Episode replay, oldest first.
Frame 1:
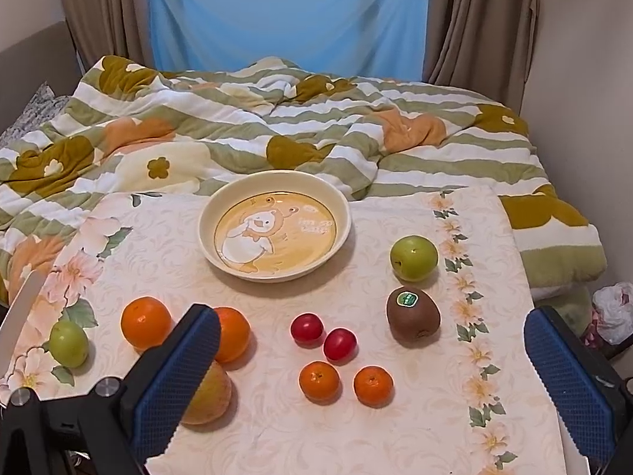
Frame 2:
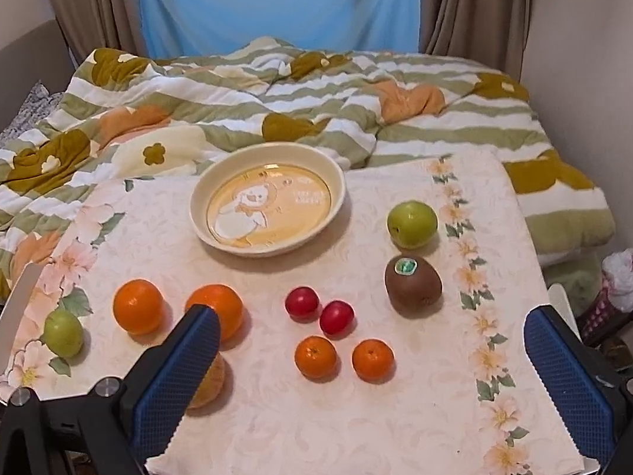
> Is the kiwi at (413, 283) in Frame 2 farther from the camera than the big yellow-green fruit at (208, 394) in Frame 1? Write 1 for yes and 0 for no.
1
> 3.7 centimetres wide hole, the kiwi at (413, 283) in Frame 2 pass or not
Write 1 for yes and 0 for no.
0
